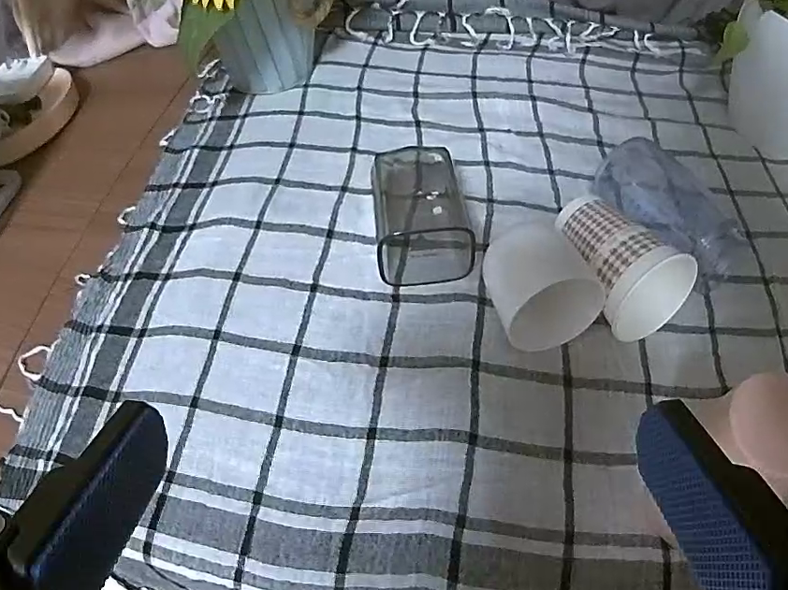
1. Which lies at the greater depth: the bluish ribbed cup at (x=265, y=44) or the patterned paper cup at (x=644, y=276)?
The bluish ribbed cup.
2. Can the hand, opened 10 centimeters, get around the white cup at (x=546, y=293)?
Yes.
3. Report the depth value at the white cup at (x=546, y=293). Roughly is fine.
~33 centimeters.
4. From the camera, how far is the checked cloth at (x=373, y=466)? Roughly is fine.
~32 centimeters.
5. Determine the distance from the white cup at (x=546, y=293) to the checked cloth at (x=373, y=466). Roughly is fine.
~14 centimeters.
